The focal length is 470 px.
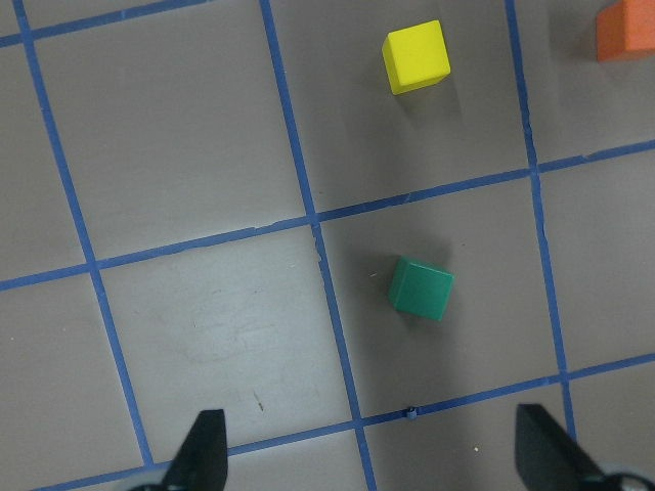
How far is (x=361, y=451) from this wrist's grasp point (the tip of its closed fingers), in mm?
428

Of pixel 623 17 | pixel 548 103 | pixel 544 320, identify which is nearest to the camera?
pixel 623 17

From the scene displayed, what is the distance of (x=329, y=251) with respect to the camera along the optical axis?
514 mm

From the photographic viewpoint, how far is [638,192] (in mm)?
517

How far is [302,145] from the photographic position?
0.497 metres

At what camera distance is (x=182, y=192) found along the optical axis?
0.500m

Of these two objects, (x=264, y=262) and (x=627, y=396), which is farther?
(x=627, y=396)

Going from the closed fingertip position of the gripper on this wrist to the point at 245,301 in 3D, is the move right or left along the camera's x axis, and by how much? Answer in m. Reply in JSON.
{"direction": "left", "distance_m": 0.107}

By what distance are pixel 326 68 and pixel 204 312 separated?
0.291 meters

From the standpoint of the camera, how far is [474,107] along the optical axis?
1.633ft

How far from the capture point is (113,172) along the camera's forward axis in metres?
0.494

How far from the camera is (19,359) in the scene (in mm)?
518

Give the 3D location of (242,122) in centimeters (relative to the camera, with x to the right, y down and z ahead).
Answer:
(-9.3, -12.7, 49.2)

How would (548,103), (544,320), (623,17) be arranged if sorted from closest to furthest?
(623,17) → (548,103) → (544,320)

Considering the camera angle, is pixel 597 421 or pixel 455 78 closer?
pixel 455 78

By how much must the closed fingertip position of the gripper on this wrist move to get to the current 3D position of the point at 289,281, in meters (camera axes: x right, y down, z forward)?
(-0.059, -0.018, 0.357)

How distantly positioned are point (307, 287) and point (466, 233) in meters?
0.183

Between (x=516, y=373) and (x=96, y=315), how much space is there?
0.473 metres

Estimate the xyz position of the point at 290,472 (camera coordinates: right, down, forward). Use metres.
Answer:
(-0.048, 0.264, 0.548)

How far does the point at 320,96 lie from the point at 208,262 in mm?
212

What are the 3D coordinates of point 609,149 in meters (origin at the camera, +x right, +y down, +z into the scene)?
(0.299, -0.102, 0.509)

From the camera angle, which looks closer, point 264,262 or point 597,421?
point 264,262

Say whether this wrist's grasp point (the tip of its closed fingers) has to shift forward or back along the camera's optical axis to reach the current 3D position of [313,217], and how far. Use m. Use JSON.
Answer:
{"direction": "forward", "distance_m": 0.348}

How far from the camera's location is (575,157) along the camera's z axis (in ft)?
1.670

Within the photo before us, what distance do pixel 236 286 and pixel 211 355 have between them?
8.3cm

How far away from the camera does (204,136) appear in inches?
19.38

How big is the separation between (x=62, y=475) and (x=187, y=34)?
50.7cm
